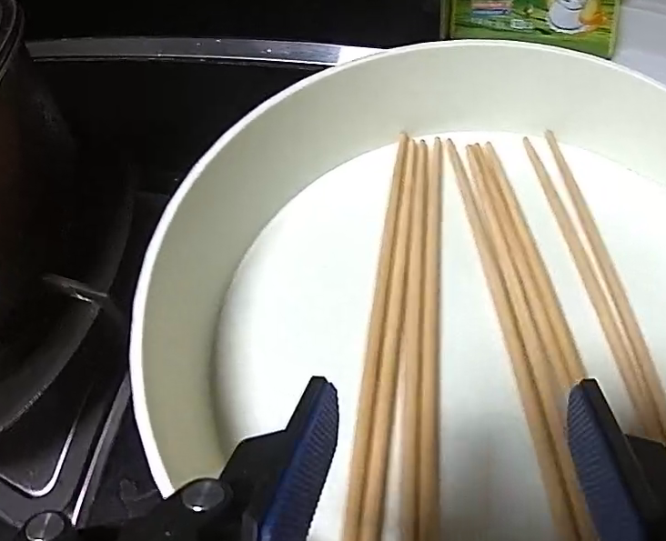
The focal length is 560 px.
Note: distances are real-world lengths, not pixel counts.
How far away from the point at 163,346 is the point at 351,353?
0.081 meters

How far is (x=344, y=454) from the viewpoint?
0.217m

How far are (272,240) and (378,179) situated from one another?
0.065 meters

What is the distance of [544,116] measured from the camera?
0.933 ft

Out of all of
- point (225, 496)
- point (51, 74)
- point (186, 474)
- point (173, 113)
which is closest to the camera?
point (225, 496)

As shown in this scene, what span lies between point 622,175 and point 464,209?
0.095m

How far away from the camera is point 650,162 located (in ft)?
0.858

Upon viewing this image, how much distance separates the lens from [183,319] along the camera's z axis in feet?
0.759

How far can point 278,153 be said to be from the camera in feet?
0.886

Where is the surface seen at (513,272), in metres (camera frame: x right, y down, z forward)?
(0.083, 0.001, 0.246)

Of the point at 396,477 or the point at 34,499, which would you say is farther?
the point at 34,499

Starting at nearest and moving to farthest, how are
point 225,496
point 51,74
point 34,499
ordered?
1. point 225,496
2. point 34,499
3. point 51,74

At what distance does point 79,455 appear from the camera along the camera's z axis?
252 mm

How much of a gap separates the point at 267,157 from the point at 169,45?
0.246 m

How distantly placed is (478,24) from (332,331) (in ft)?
0.882

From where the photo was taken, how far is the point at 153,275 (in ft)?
0.684

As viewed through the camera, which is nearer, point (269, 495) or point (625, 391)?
point (269, 495)

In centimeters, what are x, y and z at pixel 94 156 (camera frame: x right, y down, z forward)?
(-14.4, -6.4, 30.5)

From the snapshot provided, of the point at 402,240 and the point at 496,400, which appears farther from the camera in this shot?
the point at 402,240

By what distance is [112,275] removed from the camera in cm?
25.0

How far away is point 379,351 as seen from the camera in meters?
0.236

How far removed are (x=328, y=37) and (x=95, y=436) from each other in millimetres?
311

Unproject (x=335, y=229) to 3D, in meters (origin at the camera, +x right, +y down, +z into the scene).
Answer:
(0.001, -0.020, 0.279)
